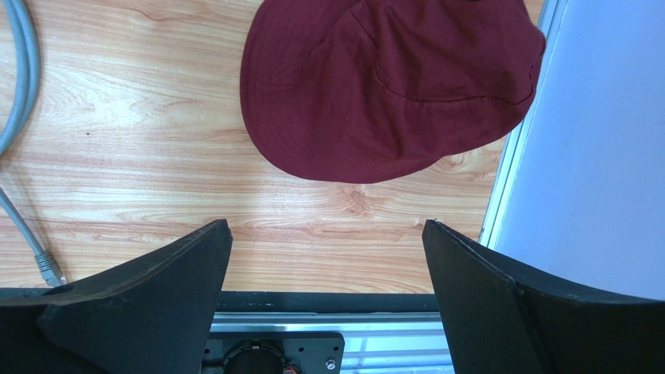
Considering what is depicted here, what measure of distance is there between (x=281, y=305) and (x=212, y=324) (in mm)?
74

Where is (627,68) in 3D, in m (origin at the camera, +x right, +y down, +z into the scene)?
(0.261, -0.102, 0.289)

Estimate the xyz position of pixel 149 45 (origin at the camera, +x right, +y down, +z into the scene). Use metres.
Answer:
(-0.146, -0.114, 0.271)

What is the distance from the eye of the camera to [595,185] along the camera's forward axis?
307 mm

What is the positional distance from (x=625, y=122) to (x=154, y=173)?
41.7cm

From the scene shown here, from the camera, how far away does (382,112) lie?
0.851 ft

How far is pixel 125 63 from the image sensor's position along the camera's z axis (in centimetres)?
27.1

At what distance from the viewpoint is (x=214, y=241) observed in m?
0.127

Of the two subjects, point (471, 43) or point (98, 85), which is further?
point (98, 85)

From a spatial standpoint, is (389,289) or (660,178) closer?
(660,178)

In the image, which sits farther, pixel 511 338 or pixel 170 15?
pixel 170 15

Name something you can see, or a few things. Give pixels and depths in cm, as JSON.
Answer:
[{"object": "table", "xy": [156, 117], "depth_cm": 28.7}]

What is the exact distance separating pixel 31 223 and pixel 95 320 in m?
0.315

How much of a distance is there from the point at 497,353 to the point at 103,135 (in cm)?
32.0

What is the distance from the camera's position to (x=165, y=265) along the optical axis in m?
0.090

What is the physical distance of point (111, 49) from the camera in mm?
267

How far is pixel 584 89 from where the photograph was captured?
320 mm

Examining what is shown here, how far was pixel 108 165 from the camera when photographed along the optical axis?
0.290m
